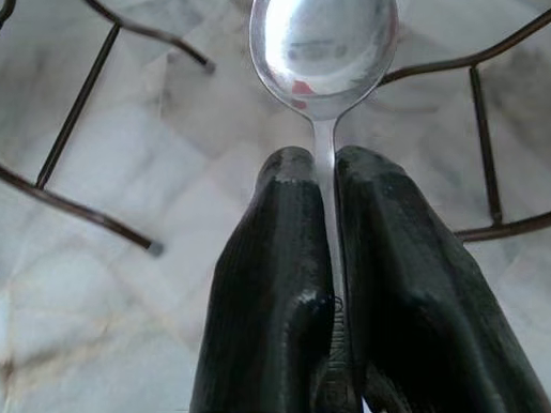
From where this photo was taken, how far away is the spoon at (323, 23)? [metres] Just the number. 0.116
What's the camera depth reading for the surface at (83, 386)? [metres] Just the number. 0.705
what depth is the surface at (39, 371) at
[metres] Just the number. 0.713
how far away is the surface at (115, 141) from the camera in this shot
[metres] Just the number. 0.928
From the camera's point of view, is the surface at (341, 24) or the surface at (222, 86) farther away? surface at (222, 86)
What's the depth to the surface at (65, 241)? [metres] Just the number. 0.824
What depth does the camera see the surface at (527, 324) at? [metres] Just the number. 0.819
